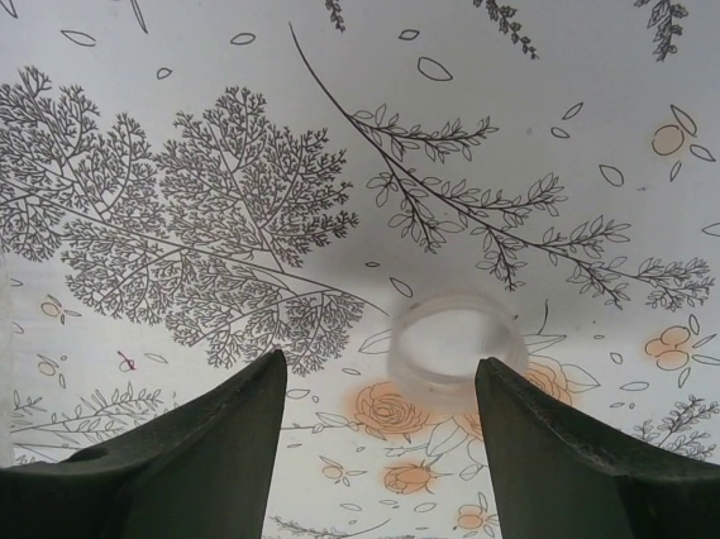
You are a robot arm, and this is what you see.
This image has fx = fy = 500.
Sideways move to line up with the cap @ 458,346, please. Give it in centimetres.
Roughly 2.5 cm to the right.

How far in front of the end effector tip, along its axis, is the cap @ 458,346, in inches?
Approximately 0.4 in.

